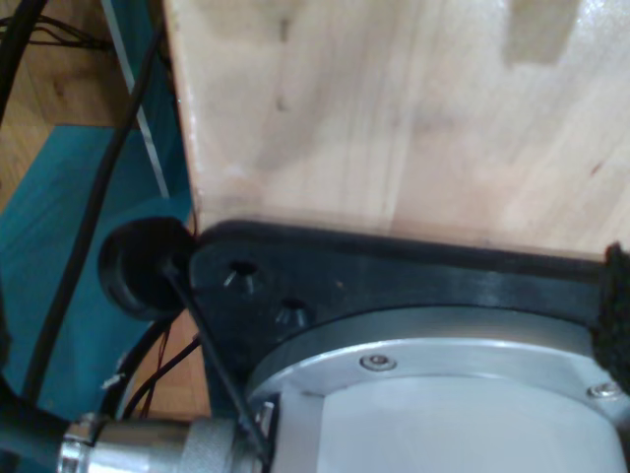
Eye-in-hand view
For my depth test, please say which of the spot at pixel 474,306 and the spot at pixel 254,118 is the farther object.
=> the spot at pixel 474,306
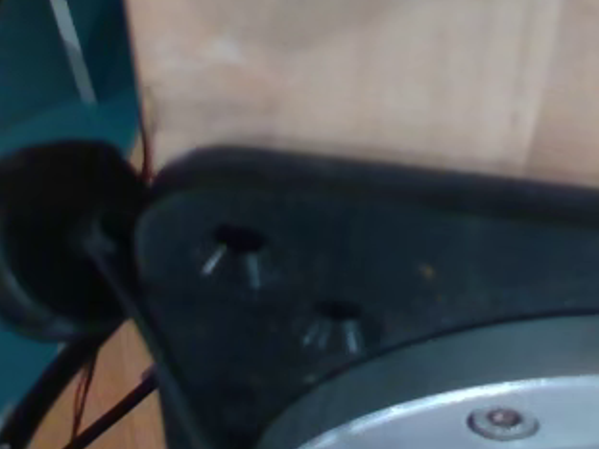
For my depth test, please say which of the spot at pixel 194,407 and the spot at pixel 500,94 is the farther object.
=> the spot at pixel 194,407
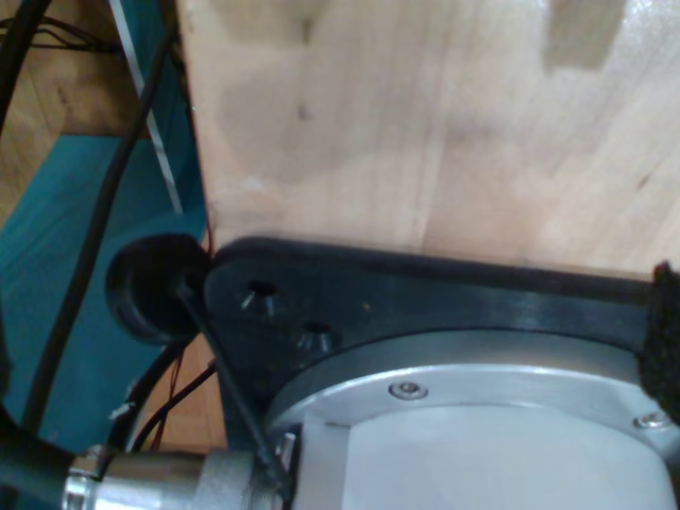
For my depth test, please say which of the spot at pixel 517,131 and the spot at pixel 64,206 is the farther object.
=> the spot at pixel 64,206
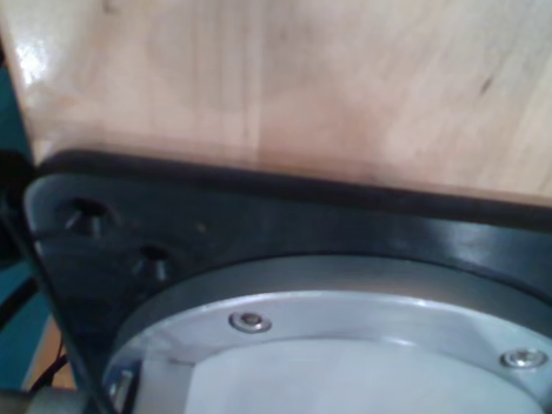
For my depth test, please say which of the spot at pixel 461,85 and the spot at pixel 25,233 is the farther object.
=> the spot at pixel 25,233
